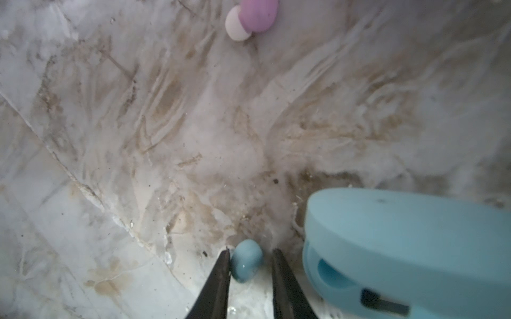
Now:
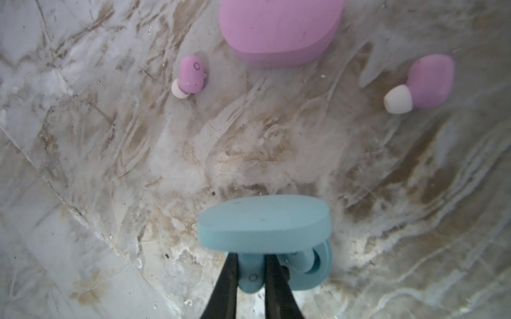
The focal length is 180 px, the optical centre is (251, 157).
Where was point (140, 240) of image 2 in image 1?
[169, 231]
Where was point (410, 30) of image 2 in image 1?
out of view
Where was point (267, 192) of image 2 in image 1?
[362, 185]
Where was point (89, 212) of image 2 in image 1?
[105, 193]
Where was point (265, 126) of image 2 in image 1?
[371, 86]
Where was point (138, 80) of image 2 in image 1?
[170, 17]
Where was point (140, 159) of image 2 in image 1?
[171, 129]
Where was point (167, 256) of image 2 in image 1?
[205, 254]
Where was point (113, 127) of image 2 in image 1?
[134, 84]
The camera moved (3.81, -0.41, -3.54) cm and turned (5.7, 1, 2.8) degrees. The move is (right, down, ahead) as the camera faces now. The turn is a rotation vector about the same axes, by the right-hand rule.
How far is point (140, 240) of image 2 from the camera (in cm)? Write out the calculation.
Same point in image 1: (169, 231)
Lens distortion: small
Without the rotation = (169, 231) rotated by (-5.7, -1, -2.8) degrees = (165, 258)
Parallax in x = 165 - 140 = 25 px
Pixels from centre = 165 - 251 = -86 px
Depth = (focal length * move right - pixels from centre * move ahead) / parallax = (180 * 3.81 - (-86) * (-3.54)) / 25 = (685.8 - 304.44) / 25 = 381.36 / 25 = 15.3 cm
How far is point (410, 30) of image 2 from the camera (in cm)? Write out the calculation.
Same point in image 1: out of view, so can't triangulate
Depth by eye: about 8.8 cm
